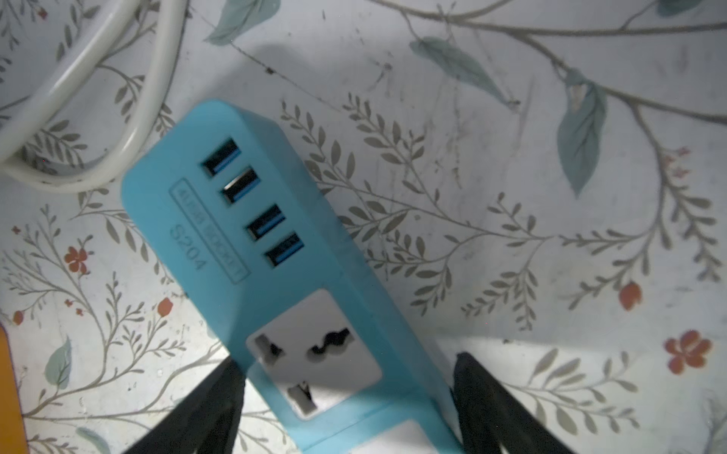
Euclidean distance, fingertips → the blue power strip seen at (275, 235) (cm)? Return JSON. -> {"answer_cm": 5.6}
